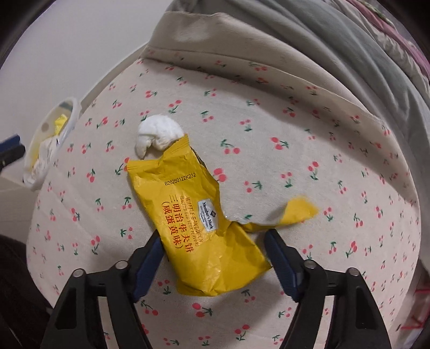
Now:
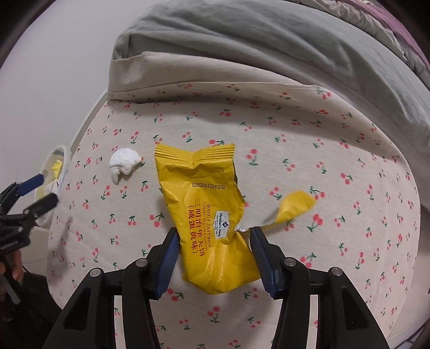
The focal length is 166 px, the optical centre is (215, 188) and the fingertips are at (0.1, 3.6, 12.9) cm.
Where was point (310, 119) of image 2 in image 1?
[360, 146]
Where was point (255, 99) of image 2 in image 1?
[321, 109]
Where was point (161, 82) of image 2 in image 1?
[229, 53]
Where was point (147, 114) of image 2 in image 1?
[195, 83]
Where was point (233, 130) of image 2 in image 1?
[297, 134]
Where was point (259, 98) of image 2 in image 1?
[327, 110]
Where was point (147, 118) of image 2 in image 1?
[195, 88]
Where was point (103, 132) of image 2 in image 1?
[130, 90]
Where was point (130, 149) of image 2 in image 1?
[170, 118]
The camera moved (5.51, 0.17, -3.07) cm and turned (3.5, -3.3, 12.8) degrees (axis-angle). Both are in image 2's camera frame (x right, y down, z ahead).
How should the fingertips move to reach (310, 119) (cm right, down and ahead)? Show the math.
Same point in image 1: (360, 146)
Lens distortion: too large to triangulate
Depth ≈ 16.2 cm
Right of the camera ≈ 11.2 cm
Down from the camera ≈ -8.3 cm
From the fingertips = (right, down, depth) - fingertips = (11.2, -8.3, 16.2) - (0.1, 3.6, 12.9) = (11.1, -11.9, 3.3) cm
Between the fingers? no
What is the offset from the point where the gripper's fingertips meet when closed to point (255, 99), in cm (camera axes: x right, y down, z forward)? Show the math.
Same point in image 1: (321, 109)
Lens distortion: too large to triangulate
Depth ≈ 16.1 cm
Right of the camera ≈ 4.3 cm
Down from the camera ≈ -9.9 cm
From the fingertips = (right, down, depth) - fingertips = (4.3, -9.9, 16.1) - (0.1, 3.6, 12.9) = (4.2, -13.5, 3.2) cm
Between the fingers? no
